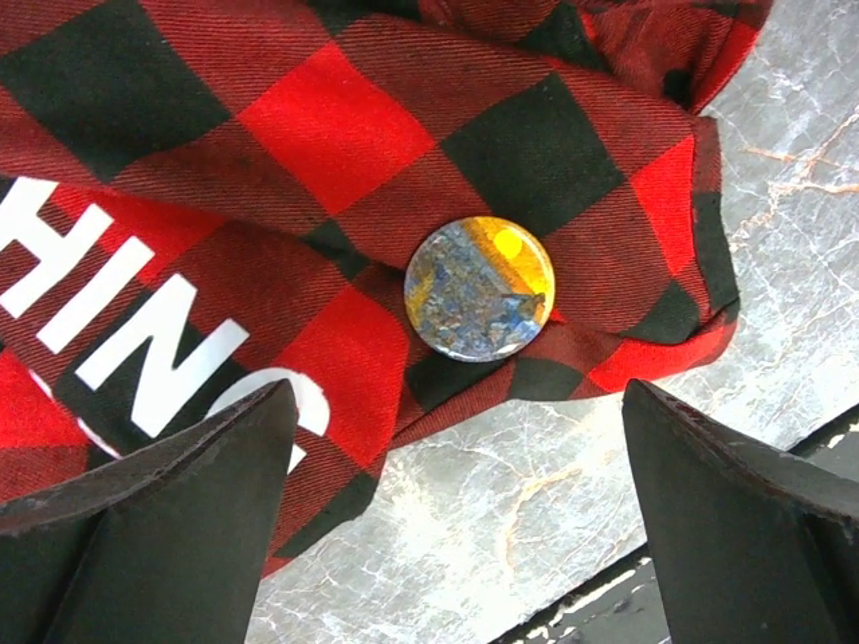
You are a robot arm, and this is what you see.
To grasp the garment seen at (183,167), the jaws have to slide left.
Depth-wise, along the approach, the garment lies in front of the fingers by 0.041 m.
